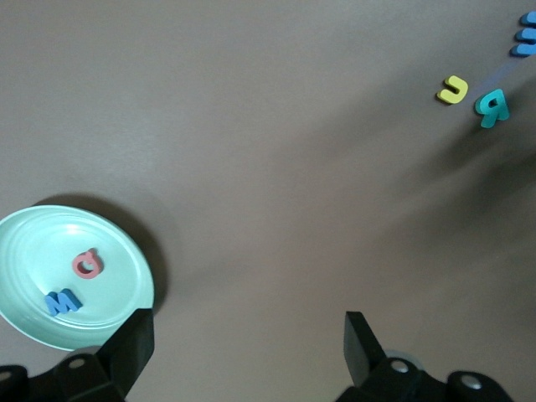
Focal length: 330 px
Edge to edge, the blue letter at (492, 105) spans 2.8 cm.
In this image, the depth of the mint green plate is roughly 37.8 cm.
